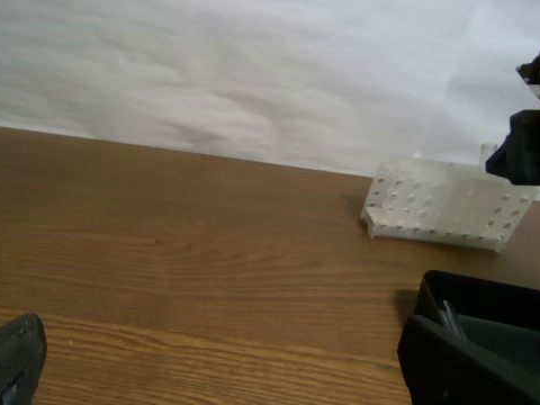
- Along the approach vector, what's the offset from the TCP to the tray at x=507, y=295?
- roughly 8.5in
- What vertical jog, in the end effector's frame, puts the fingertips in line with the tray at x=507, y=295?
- 6.3in down
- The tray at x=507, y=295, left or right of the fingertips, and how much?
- 10.3in right
